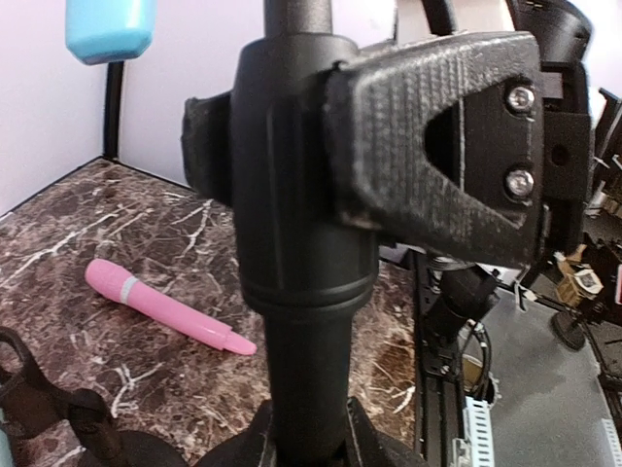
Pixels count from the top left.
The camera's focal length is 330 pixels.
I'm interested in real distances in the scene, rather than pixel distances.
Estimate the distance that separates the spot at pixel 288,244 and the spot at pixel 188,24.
~670 mm
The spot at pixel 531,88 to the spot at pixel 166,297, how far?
~399 mm
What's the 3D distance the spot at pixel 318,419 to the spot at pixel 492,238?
~52 mm
